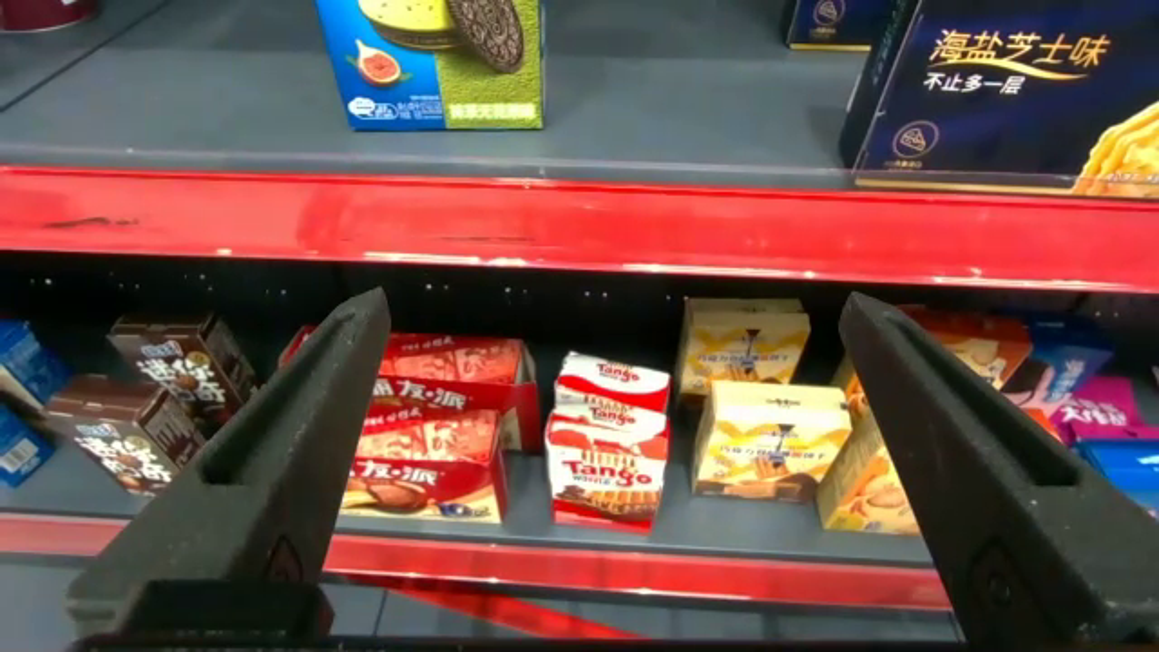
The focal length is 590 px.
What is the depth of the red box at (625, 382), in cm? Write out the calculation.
True size: about 9.8 cm
Edges: (559, 377), (669, 386)
Apparent size = sqrt((669 - 559)^2 + (386 - 377)^2) = 110 px
Distance from the camera = focal length * true size / apparent size = 590 * 9.8 / 110 = 52.6 cm
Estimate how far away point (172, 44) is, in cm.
38.0
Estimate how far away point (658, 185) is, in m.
0.264
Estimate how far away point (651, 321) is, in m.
0.761
